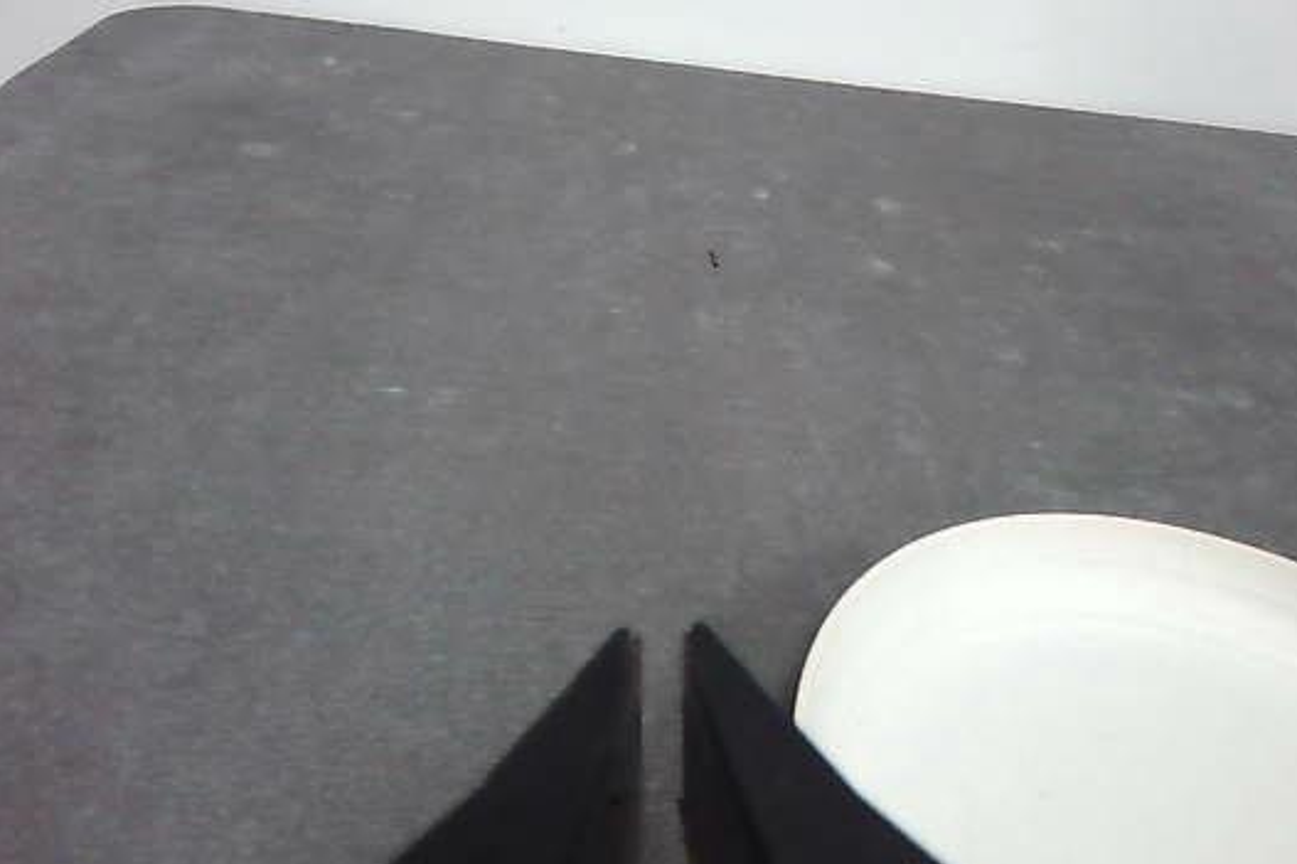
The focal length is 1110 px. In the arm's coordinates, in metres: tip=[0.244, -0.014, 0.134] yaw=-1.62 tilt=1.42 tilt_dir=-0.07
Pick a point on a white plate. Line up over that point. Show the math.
White plate: at (1135, 749)
Where the gripper would land: below the image
Error right in the image: about 0.132 m
Error up in the image: about 0.109 m
Image right, in the arm's axes = (cos(yaw), sin(yaw)) = (cos(-1.62), sin(-1.62)) = (-0.049, -0.999)
Image up, in the arm's axes = (-sin(yaw), cos(yaw)) = (0.999, -0.049)
Move = error right * image right + error up * image up = 0.132 * (-0.049, -0.999) + 0.109 * (0.999, -0.049) = (0.102, -0.137) m
New position = tip + move = (0.244, -0.014) + (0.102, -0.137) = (0.346, -0.151) m
Distance to move = sqrt(0.102^2 + (-0.137)^2) = 0.171 m
Lined up to begin with (within 0.02 m)? 0.171 >= 0.02, so no
